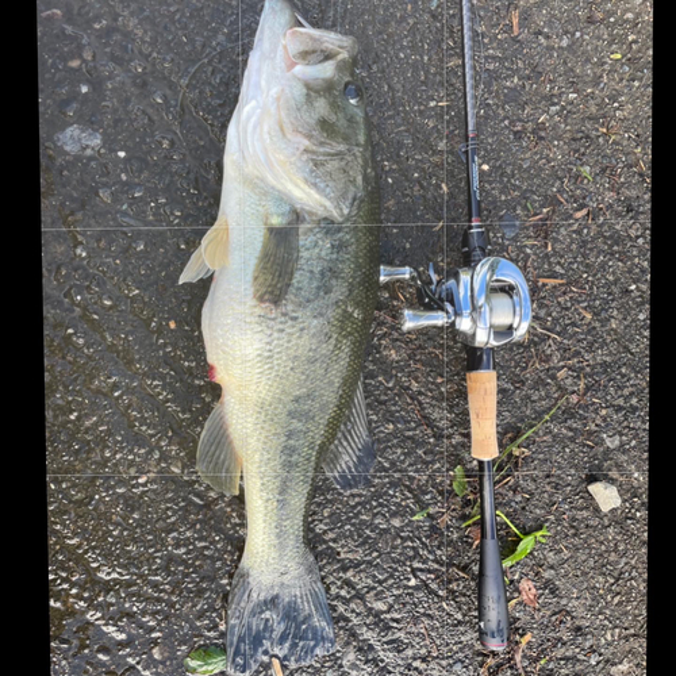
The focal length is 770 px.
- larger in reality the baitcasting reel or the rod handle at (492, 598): baitcasting reel
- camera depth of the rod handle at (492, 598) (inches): 23
